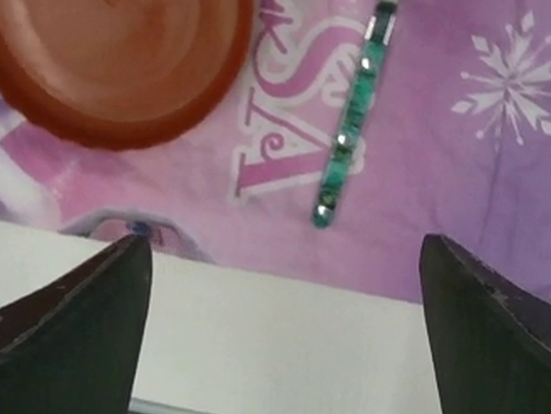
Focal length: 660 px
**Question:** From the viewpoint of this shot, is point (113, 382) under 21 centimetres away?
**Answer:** Yes

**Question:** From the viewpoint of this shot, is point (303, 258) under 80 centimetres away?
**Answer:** Yes

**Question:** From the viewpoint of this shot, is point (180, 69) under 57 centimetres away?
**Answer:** Yes

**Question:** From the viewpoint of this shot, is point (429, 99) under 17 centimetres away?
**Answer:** No

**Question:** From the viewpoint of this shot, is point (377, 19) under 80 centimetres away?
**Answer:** Yes

